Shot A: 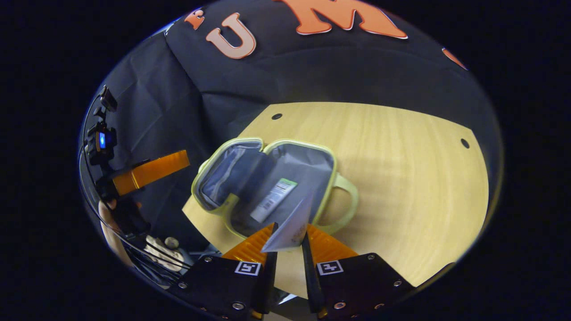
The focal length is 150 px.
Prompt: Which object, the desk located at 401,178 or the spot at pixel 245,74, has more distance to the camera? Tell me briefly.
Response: It's the spot at pixel 245,74.

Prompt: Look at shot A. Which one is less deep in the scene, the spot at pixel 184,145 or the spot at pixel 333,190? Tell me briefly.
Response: I'd say the spot at pixel 333,190.

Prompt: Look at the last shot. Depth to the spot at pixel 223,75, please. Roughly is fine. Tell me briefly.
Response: It's about 22 inches away.

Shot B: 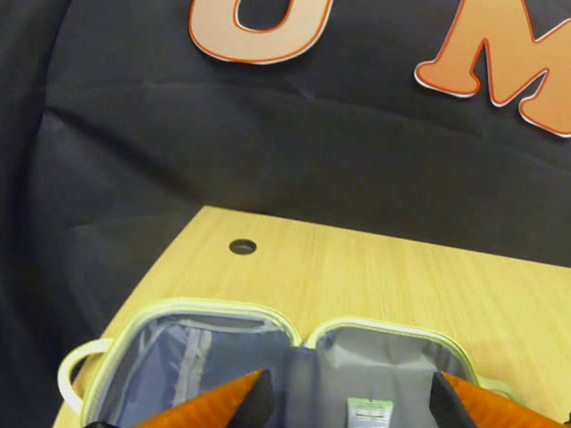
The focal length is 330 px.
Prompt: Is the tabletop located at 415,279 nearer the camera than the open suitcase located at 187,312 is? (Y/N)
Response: N

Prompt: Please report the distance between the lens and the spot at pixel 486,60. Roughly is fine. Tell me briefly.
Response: It's roughly 17 inches from the lens.

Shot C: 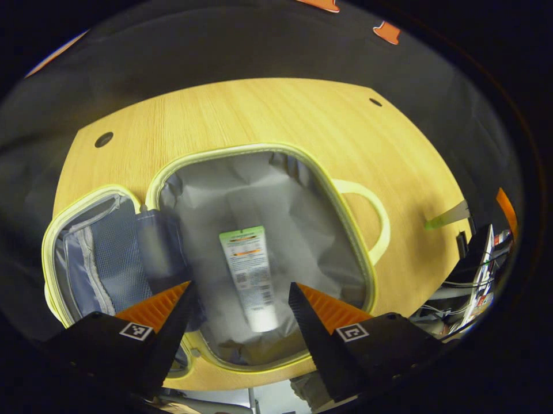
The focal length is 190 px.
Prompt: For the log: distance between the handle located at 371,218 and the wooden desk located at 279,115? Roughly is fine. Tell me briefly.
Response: They're about 13 inches apart.

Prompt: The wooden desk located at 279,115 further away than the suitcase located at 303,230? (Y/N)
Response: Y

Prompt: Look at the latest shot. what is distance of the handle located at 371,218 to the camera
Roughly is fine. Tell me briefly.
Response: The handle located at 371,218 sits about 12 inches away.

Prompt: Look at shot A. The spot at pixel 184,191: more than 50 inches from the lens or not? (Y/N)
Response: N

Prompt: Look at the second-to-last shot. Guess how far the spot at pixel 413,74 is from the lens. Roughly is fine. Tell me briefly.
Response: I'd say 19 inches.

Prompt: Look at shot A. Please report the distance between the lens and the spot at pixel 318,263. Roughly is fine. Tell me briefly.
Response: It's roughly 3 inches from the lens.

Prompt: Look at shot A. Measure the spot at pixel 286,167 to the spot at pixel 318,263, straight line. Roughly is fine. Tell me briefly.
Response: Close to 15 inches.

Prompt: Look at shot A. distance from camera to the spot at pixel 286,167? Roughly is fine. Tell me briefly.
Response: Looks like 17 inches.

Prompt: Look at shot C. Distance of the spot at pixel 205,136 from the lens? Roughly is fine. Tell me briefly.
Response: Its depth is about 13 inches.

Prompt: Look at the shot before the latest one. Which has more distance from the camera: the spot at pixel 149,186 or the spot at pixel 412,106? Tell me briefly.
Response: I'd go with the spot at pixel 149,186.

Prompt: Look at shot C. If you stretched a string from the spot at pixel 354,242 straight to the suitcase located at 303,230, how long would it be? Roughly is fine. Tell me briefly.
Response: It comes to 3 inches.

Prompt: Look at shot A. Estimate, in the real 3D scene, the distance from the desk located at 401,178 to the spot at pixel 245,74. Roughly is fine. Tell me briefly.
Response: About 30 inches.

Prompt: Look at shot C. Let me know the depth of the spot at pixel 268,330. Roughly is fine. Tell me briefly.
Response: The depth is 8 inches.

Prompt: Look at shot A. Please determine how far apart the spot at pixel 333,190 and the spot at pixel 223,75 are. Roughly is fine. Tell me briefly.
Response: About 31 inches, straight-line.

